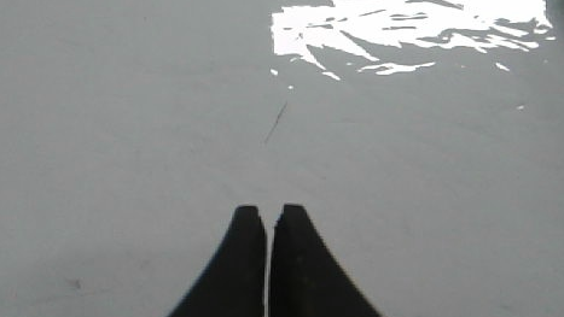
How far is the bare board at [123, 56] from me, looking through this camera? 22.4 cm.
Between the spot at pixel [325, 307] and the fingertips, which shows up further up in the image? The fingertips.
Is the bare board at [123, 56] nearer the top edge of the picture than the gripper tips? Yes.
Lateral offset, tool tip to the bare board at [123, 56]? 5.2 cm left.
